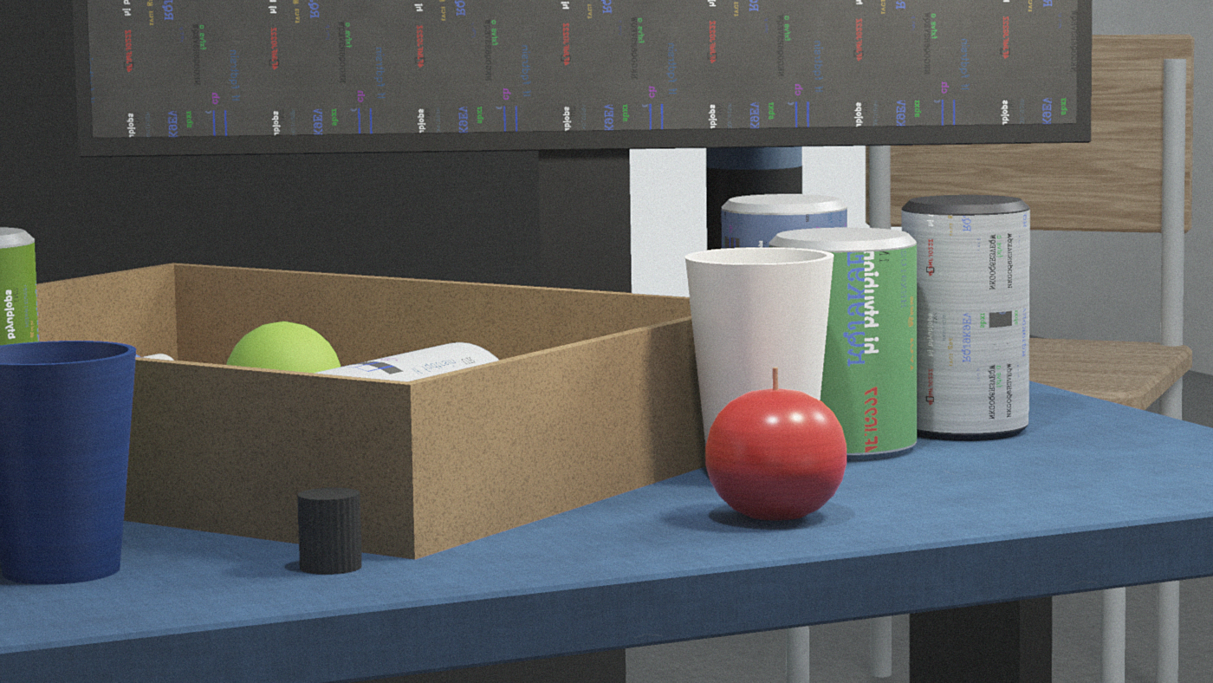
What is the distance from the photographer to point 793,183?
1.79m

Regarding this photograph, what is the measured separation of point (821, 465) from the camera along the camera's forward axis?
122.6 centimetres

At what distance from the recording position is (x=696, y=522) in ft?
4.10

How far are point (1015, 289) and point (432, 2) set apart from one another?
0.43 meters

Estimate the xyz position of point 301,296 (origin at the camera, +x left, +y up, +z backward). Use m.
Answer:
(0.172, 0.025, -1.579)

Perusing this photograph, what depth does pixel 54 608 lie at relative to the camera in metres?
1.11

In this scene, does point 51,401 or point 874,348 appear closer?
point 51,401

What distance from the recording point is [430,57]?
1.67 m

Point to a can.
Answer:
(971, 315)

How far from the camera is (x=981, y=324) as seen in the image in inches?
56.15

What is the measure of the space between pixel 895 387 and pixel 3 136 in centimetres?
86.1

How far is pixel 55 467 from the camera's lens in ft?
3.72

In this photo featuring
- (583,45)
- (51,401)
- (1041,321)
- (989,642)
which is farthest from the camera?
(1041,321)

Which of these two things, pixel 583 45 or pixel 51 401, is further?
pixel 583 45

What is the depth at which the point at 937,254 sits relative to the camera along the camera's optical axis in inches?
56.14

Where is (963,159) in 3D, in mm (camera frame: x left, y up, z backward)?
(-459, 235, -3598)

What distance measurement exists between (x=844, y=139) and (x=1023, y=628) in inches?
49.90

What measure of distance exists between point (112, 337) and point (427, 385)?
45.6 cm
